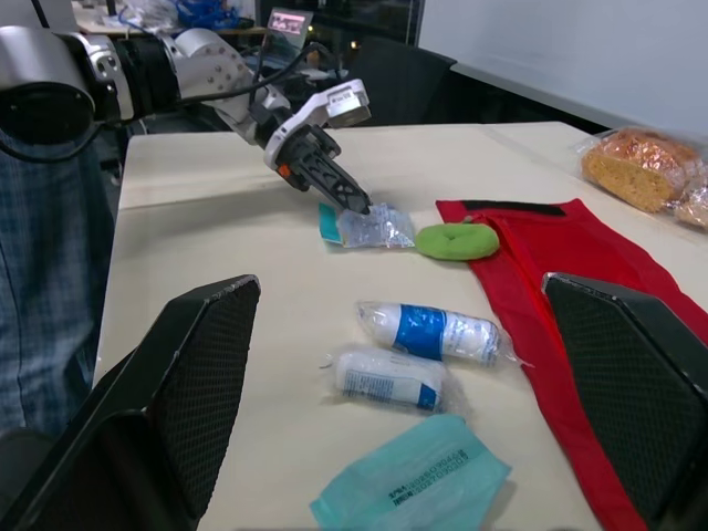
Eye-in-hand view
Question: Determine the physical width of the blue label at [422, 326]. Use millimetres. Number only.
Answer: 29

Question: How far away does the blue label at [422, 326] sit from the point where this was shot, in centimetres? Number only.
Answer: 29

